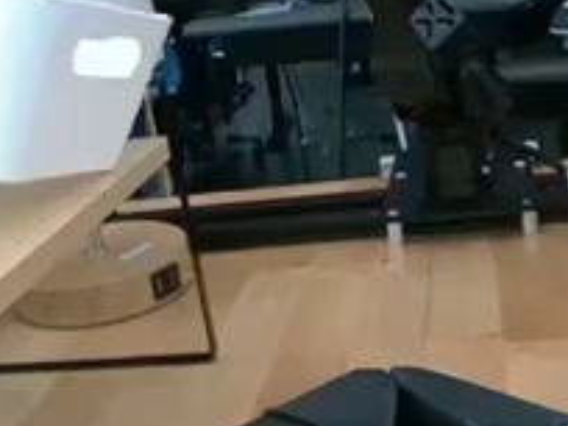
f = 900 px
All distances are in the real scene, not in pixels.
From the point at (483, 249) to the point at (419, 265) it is 6 centimetres.
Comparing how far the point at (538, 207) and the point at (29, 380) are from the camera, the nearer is the point at (29, 380).
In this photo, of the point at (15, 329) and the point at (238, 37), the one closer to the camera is the point at (15, 329).
